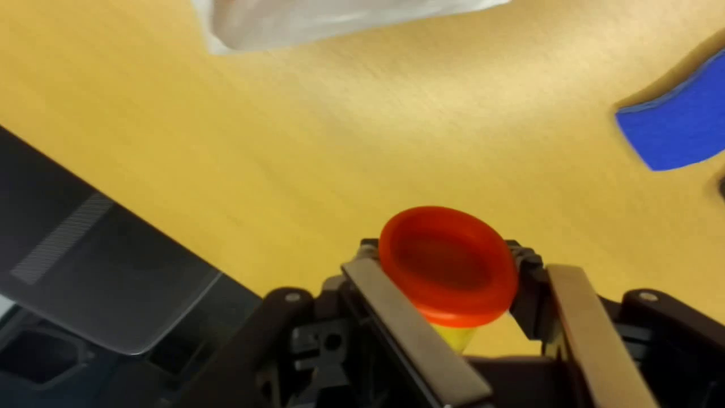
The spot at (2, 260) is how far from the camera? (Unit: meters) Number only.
0.63
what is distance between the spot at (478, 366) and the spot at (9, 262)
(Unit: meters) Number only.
0.79
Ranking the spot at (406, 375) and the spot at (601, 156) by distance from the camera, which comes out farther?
spot at (601, 156)
